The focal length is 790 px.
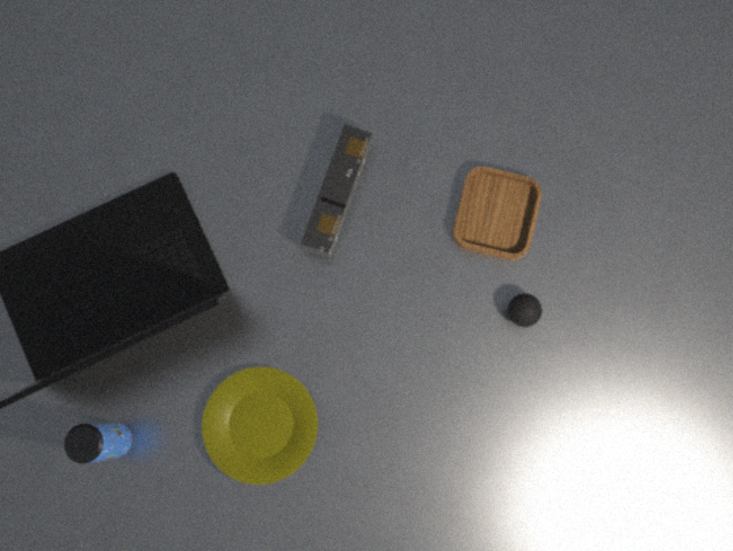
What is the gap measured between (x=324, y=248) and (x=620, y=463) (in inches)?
21.60

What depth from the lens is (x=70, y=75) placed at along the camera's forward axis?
1.298 metres

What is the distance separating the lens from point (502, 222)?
124.0 cm

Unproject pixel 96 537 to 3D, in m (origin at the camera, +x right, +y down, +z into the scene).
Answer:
(-0.398, 0.386, 1.173)

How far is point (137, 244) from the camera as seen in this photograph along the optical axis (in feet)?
4.052

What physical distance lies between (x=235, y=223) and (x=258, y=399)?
0.911 feet

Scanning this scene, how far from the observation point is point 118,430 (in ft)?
3.753

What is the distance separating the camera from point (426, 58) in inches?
50.86

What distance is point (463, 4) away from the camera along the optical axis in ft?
4.288

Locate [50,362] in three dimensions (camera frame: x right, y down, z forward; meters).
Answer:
(-0.479, 0.132, 1.205)

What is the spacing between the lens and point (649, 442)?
1181 mm

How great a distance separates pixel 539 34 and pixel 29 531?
3.635 feet

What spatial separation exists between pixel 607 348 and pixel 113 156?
835 mm

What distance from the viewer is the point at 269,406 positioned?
47.13 inches
